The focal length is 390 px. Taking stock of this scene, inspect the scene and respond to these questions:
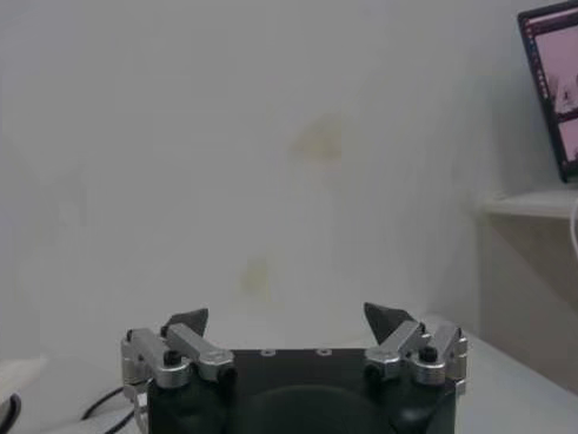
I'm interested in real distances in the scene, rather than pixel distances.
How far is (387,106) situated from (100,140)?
445 mm

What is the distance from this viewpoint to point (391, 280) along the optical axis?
2.095ft

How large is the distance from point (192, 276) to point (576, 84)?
2.137 feet

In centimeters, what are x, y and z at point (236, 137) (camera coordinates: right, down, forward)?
(-8.2, -12.1, 59.2)

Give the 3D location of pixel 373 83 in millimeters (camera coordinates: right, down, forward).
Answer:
(132, -209, 619)

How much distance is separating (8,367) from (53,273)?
0.331 meters

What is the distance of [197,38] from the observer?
576 mm

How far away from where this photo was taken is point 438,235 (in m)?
0.647

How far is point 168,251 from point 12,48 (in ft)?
1.212

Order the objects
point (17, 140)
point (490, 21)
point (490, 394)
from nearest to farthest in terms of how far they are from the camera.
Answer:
1. point (490, 394)
2. point (17, 140)
3. point (490, 21)

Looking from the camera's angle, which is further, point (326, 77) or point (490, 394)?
point (326, 77)

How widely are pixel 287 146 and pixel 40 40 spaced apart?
1.287 feet

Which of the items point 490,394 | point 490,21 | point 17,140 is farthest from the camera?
point 490,21

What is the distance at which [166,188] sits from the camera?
58.1 centimetres

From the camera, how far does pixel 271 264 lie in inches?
23.99

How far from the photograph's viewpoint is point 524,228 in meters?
0.664

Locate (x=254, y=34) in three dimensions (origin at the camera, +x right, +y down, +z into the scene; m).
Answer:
(-0.052, -0.275, 0.588)

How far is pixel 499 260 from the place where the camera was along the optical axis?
2.180 ft

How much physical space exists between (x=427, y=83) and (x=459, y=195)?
0.615ft

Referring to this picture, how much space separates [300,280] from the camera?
2.024ft

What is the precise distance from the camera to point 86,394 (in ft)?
1.899

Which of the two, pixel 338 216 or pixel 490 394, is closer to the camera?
pixel 490 394

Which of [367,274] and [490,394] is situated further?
[367,274]
